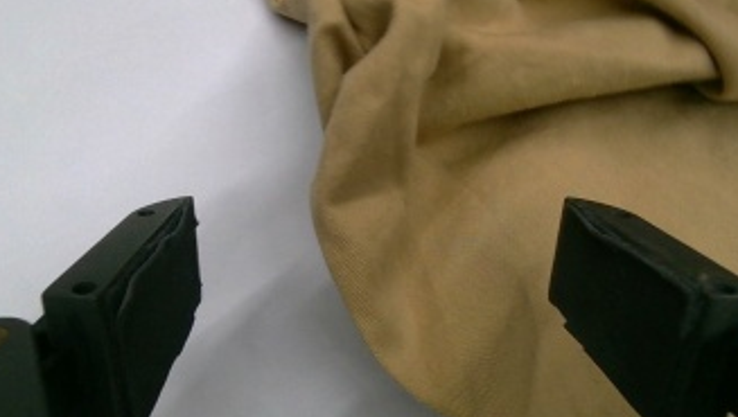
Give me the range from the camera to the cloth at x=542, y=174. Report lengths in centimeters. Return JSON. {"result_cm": 13.2}
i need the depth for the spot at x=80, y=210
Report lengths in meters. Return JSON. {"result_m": 0.126}
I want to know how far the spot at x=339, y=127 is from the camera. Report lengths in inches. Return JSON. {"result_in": 4.0}
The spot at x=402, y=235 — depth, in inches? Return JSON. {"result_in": 4.3}
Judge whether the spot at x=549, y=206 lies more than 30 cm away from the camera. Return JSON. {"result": false}
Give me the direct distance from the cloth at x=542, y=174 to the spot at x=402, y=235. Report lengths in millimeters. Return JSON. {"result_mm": 46}
